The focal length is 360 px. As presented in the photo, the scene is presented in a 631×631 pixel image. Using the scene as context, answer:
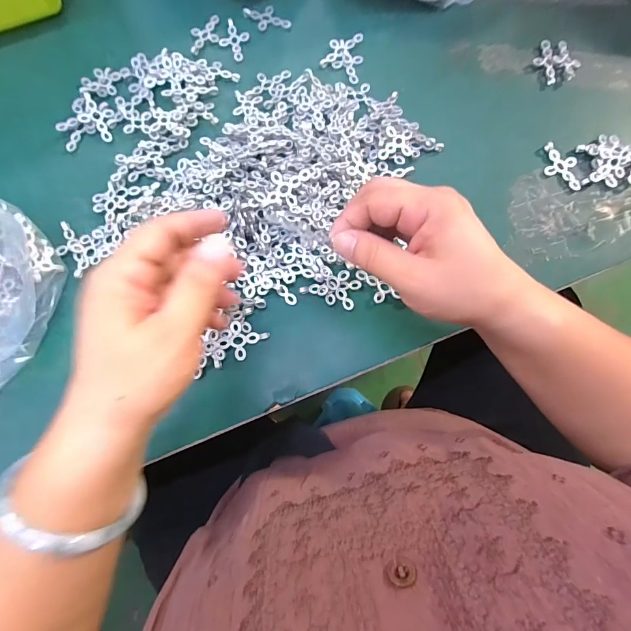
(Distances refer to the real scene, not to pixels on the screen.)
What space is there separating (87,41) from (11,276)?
26.6cm

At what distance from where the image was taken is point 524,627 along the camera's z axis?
13.5cm

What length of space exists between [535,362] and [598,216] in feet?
0.606

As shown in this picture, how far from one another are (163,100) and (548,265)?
1.219 feet

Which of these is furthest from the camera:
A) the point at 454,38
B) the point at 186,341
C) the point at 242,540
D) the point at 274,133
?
the point at 454,38

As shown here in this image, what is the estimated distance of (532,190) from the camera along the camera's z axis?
320 millimetres

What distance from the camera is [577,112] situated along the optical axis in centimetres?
33.6

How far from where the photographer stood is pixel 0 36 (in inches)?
14.43

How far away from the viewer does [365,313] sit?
0.961 feet

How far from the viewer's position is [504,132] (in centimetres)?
33.4

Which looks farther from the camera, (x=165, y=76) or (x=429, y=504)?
(x=165, y=76)

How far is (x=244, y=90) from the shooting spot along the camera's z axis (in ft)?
1.129

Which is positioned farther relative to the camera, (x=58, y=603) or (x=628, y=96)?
(x=628, y=96)

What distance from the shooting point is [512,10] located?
366mm

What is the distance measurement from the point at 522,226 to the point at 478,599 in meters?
0.274

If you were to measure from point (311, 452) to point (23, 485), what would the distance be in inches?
8.24

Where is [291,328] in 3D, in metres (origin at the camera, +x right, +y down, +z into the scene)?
(-0.019, 0.011, 0.295)

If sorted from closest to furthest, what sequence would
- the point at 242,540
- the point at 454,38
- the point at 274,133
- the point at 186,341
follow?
the point at 186,341, the point at 242,540, the point at 274,133, the point at 454,38

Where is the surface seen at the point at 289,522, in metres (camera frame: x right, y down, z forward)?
(-0.014, 0.116, 0.205)

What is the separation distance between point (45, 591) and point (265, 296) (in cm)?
21.3

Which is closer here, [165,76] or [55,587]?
[55,587]

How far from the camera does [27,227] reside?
0.937ft

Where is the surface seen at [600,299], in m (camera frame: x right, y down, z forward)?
(0.781, -0.044, 1.001)
